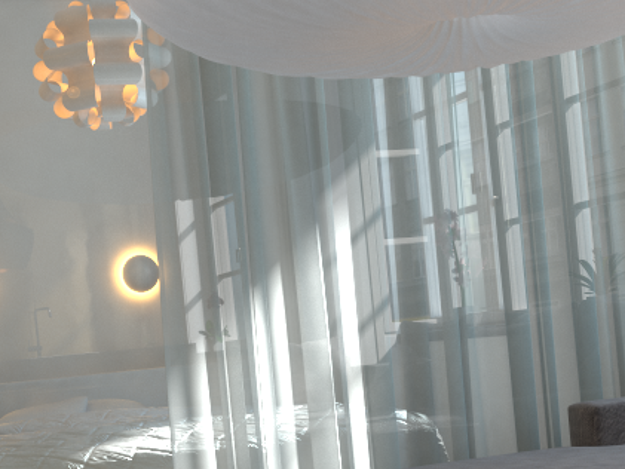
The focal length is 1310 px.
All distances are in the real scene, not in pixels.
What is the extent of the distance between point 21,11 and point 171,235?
2.50ft

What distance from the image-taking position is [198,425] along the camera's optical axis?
382 cm

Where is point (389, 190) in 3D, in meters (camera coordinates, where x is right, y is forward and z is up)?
(0.24, 4.14, 0.13)

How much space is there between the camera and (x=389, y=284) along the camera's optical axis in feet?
13.4

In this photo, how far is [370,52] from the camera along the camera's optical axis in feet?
9.81

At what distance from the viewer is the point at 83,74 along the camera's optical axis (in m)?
3.81

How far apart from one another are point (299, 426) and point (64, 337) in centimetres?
76

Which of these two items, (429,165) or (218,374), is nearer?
(218,374)

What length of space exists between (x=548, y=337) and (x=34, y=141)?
175 centimetres

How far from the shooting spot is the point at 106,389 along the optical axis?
12.2 feet

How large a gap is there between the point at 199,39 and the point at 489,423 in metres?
1.82

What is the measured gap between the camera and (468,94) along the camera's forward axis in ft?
14.0

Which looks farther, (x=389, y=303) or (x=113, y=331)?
(x=389, y=303)

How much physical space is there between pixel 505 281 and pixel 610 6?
1583 mm

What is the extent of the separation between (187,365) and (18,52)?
3.33 ft

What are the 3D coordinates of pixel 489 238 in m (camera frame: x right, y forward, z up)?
(0.56, 4.25, -0.02)

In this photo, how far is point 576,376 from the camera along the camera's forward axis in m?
4.31

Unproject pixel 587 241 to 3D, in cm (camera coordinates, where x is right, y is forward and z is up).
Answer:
(90, 438, -3)

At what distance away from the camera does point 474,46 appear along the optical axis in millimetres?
3099

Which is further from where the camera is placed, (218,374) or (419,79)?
(419,79)

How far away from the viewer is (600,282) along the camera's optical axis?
438 cm
